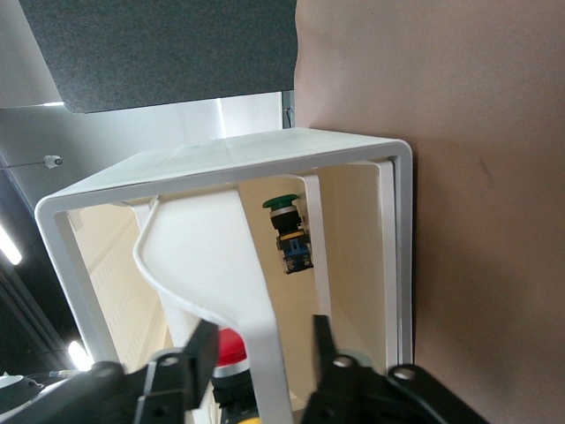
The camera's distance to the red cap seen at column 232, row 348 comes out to 18 cm.
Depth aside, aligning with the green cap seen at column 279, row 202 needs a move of 0 cm to the right and 6 cm up.
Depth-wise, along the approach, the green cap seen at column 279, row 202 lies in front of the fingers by 19 cm.
